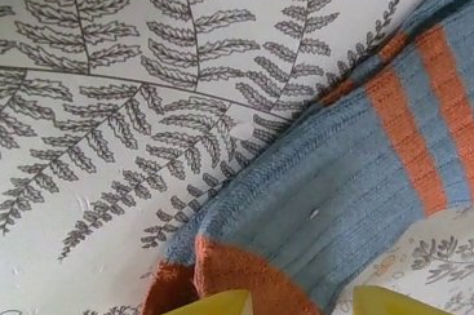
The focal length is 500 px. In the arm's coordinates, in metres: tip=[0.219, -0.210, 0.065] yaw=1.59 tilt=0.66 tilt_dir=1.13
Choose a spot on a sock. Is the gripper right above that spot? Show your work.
Sock: pixel (420, 115)
Going straight down, the gripper lands at: (182, 151)
Error right in the picture ≈ 0.074 m
Error up in the picture ≈ -0.015 m (measured parallel to the ground, though from here the point appears above the landing spot)
Picture right, in the arm's axes = (cos(yaw), sin(yaw)) = (cos(1.59), sin(1.59)) = (-0.019, 1.000)
Picture up, in the arm's axes = (-sin(yaw), cos(yaw)) = (-1.000, -0.019)
Move = error right × picture right + error up × picture up = 0.074 × (-0.019, 1.000) + (-0.015) × (-1.000, -0.019) = (0.014, 0.074) m
New position = tip + move = (0.219, -0.210) + (0.014, 0.074) = (0.233, -0.136) m
Length of the move = √(0.014² + 0.074²) = 0.075 m
Lined up (within 0.02 m)? 0.075 ≥ 0.02, so no
